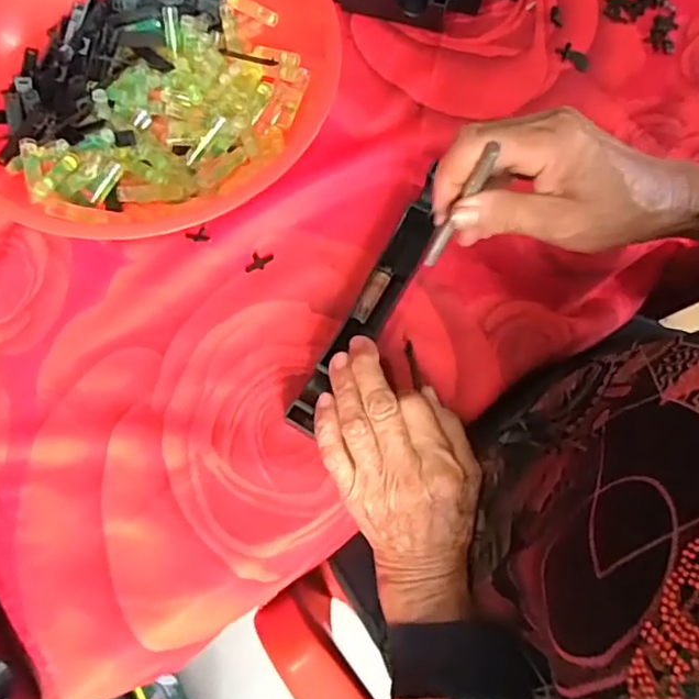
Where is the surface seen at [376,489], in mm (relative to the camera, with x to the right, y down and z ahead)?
(14, 76, 347)

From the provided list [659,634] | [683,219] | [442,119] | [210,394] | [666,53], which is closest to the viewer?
[659,634]

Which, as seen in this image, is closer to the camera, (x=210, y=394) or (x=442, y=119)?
(x=210, y=394)

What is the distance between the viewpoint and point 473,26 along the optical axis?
0.476 metres

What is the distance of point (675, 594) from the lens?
0.205 m

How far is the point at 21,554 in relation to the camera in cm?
36.3

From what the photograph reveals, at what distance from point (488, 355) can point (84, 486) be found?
10.26 inches

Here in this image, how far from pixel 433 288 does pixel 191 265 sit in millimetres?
161

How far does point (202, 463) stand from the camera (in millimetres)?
379

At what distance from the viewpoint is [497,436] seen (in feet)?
1.404

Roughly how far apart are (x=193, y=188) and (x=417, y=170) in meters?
0.154

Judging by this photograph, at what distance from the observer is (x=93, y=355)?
1.293 ft

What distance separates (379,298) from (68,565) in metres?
0.242

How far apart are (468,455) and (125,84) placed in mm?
334

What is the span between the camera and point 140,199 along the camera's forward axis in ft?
1.269

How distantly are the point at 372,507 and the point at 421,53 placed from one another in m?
0.334

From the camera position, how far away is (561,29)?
0.493 metres

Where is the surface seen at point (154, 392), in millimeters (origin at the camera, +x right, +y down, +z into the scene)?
(-122, 27, 389)

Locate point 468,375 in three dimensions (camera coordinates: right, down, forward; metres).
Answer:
(0.075, 0.016, 0.398)

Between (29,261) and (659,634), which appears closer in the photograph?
(659,634)

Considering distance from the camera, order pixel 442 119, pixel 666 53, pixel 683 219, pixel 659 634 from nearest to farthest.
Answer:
pixel 659 634, pixel 683 219, pixel 442 119, pixel 666 53

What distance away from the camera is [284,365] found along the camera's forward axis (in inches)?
15.71

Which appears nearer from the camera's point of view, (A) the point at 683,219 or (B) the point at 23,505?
(A) the point at 683,219
